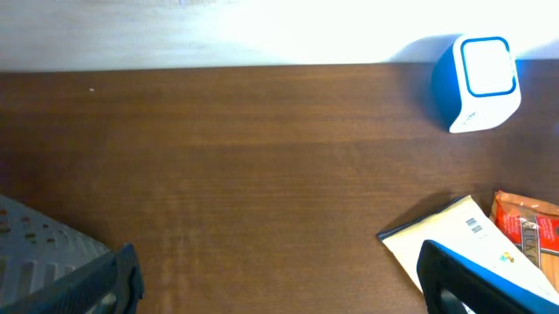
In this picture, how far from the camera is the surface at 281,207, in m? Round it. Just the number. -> 0.39
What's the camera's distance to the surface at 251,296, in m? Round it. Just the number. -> 0.35
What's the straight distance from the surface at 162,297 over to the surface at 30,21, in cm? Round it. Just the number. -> 42
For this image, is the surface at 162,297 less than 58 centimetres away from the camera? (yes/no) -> Yes
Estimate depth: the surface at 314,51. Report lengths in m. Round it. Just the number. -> 0.46
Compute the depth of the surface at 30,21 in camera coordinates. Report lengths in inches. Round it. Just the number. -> 16
